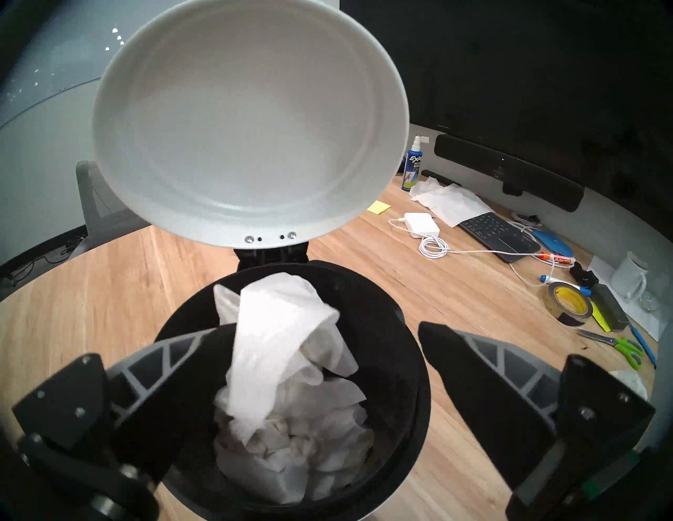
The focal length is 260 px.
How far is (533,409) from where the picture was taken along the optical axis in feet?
0.171

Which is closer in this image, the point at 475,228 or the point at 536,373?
the point at 536,373

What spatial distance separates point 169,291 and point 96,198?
0.583 metres

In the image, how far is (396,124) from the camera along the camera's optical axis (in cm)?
14.2

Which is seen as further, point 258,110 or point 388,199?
point 388,199

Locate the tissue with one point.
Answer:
(280,339)

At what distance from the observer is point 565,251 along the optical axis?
624mm

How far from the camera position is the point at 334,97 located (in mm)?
143

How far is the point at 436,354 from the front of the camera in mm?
97

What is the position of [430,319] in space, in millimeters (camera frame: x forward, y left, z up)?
(463, -178, -112)

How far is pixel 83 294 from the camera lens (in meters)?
0.466

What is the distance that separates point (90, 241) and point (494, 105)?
1355mm

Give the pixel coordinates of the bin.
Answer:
(412, 382)

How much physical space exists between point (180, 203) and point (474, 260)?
62.2 centimetres

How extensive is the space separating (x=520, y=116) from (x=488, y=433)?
800 mm

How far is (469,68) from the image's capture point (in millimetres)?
638

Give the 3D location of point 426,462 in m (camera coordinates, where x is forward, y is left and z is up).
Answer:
(0.283, -0.115, -0.255)

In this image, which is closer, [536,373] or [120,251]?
[536,373]

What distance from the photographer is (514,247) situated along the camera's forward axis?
0.619 metres
